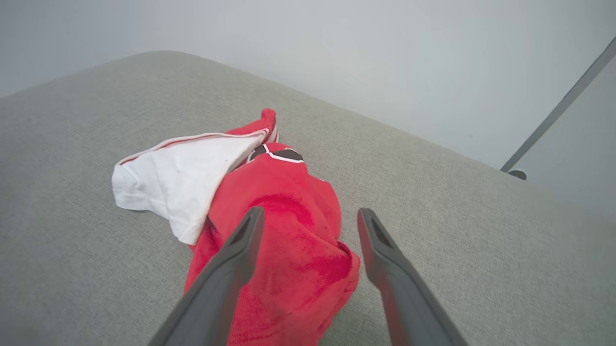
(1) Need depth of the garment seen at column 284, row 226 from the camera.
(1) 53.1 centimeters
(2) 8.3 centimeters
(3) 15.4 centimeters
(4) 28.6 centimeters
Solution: (3) 15.4 centimeters
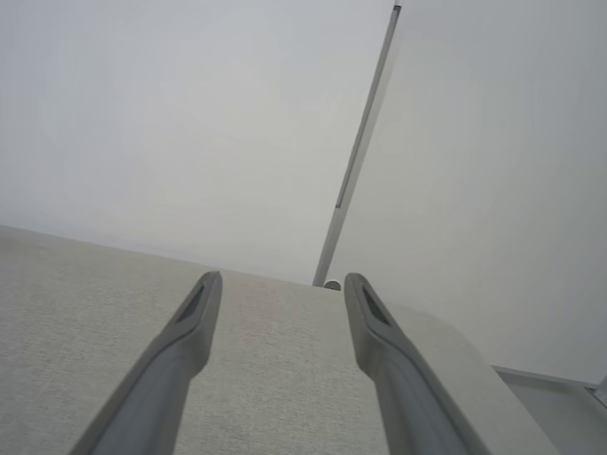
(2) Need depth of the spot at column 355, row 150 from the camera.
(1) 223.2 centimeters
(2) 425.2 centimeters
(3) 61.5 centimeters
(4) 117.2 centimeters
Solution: (3) 61.5 centimeters
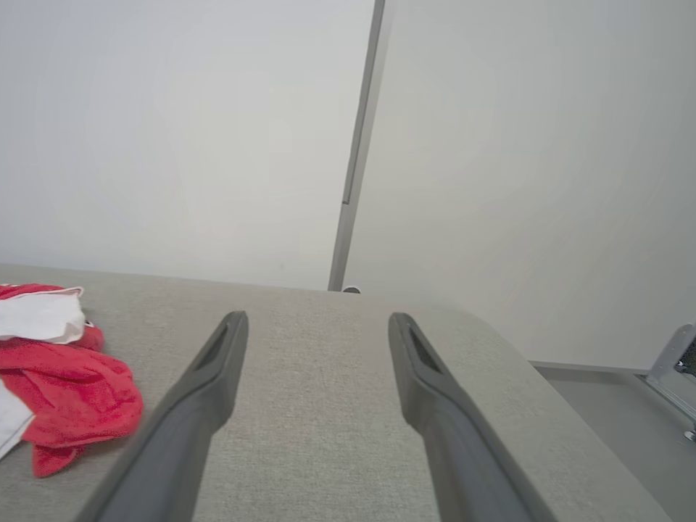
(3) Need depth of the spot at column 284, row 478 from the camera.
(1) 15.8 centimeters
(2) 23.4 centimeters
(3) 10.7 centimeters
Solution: (2) 23.4 centimeters
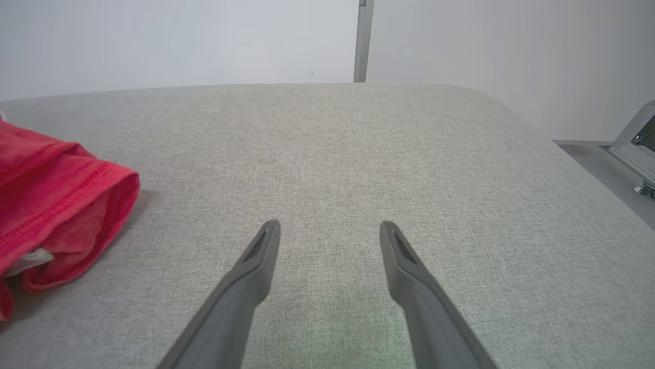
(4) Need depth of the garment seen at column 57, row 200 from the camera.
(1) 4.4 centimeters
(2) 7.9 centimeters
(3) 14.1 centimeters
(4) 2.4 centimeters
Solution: (3) 14.1 centimeters
